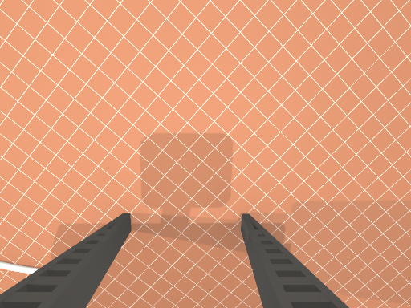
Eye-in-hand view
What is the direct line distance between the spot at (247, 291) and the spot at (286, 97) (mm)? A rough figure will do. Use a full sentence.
From the spot at (247, 291) to the spot at (286, 97) it is 115 mm.
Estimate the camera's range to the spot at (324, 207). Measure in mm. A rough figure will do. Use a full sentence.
From where the picture was taken, the spot at (324, 207) is about 111 mm away.
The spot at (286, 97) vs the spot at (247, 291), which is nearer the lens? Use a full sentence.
Of the spot at (286, 97) and the spot at (247, 291), the shallower in depth is the spot at (286, 97).
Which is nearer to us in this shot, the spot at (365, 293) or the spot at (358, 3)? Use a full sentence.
Checking the spot at (365, 293) against the spot at (358, 3), the one with less depth is the spot at (358, 3).
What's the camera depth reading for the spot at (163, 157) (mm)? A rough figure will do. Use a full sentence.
Along the camera's viewing axis, the spot at (163, 157) is 104 mm out.
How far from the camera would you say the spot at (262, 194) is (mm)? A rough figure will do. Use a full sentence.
In camera coordinates, the spot at (262, 194) has a depth of 109 mm.
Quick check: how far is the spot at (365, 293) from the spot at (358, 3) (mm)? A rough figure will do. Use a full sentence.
From the spot at (365, 293) to the spot at (358, 3) it is 162 mm.
